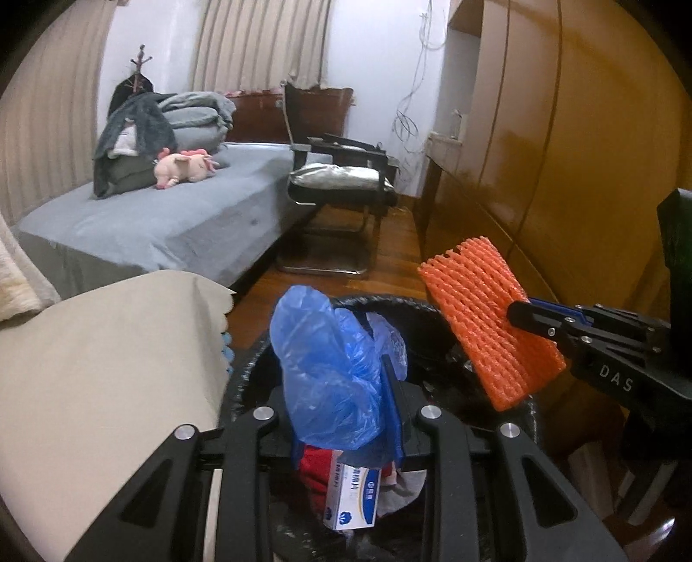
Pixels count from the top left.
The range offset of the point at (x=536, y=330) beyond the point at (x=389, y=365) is 2.9 centimetres.
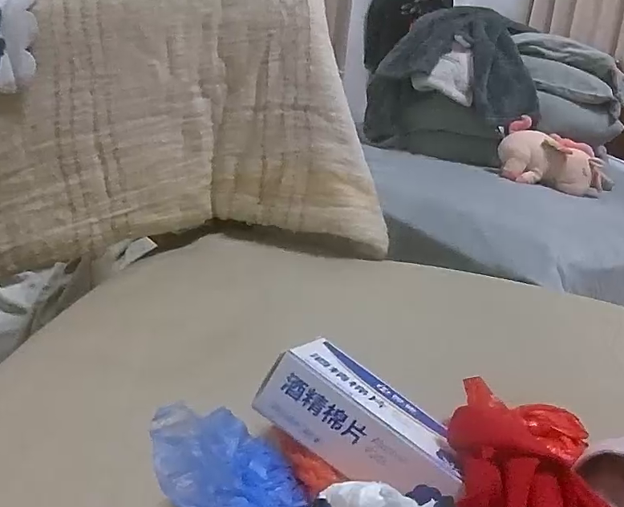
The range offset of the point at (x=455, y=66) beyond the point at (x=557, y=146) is 18.0 centimetres.
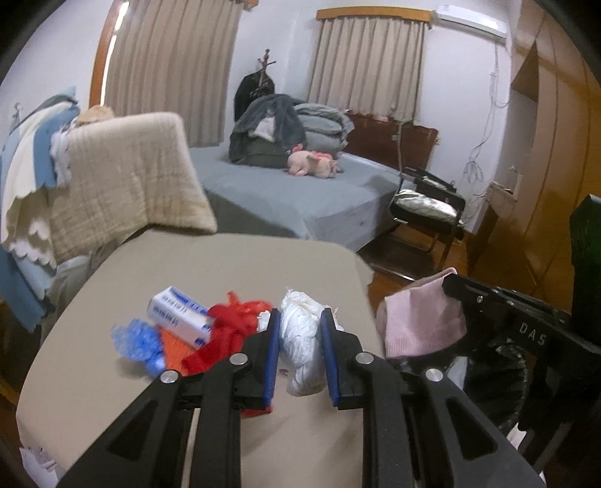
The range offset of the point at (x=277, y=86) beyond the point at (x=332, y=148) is 117.8 centimetres.
